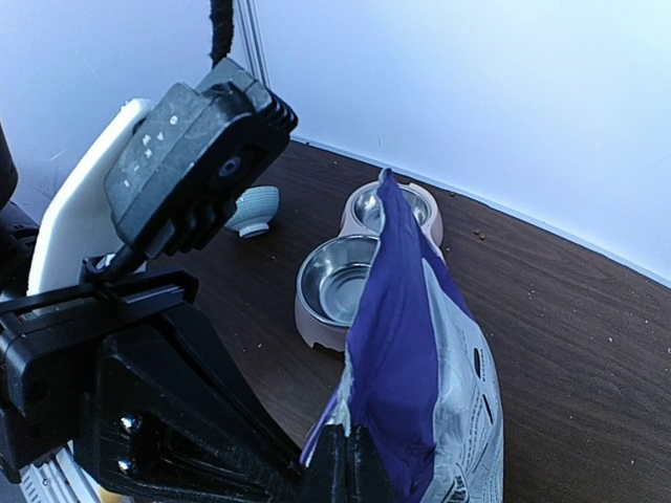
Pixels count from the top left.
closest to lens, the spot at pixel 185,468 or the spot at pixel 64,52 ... The spot at pixel 185,468
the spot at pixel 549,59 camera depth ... 39 cm
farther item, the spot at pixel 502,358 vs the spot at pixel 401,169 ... The spot at pixel 401,169
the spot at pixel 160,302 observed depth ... 12 cm
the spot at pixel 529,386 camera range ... 36 cm
